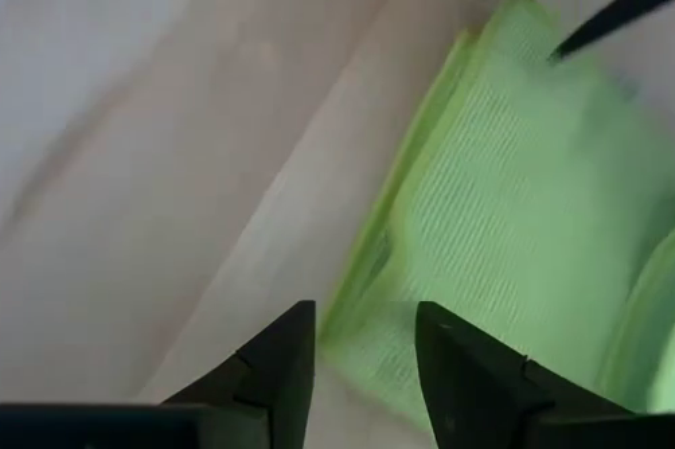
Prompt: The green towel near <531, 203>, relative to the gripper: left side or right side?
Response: right

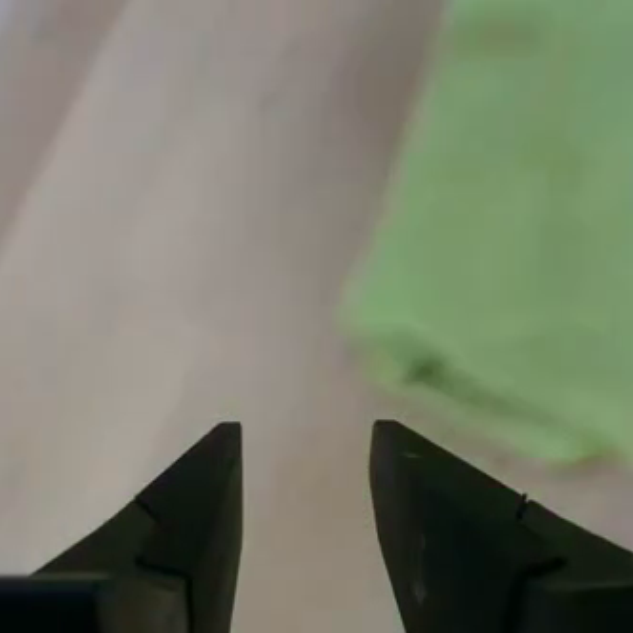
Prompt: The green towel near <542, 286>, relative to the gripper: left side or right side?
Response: right

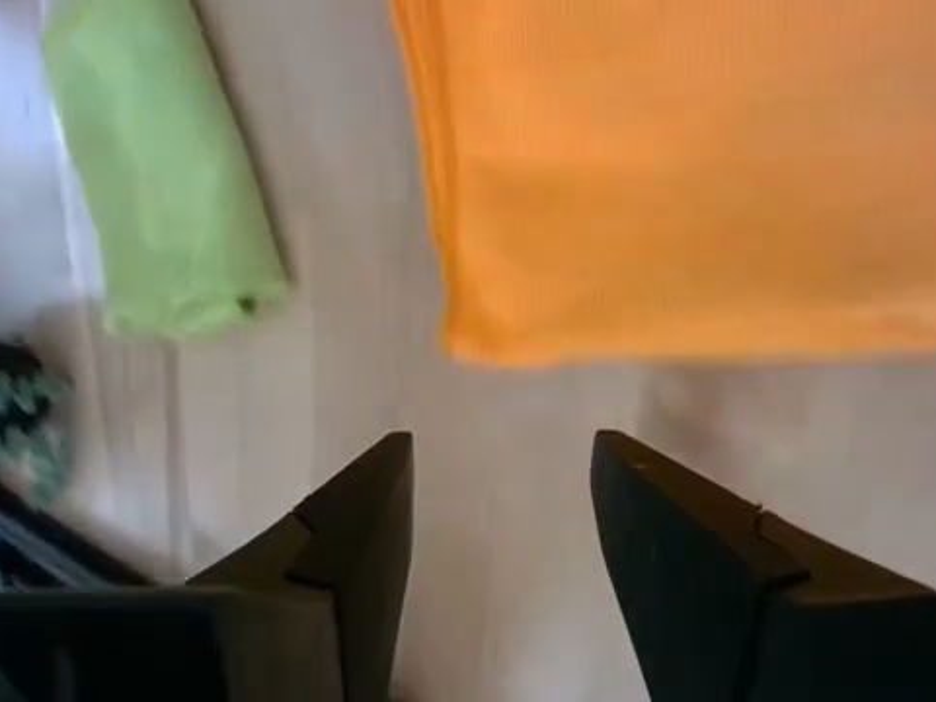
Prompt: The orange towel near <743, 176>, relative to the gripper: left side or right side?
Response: right

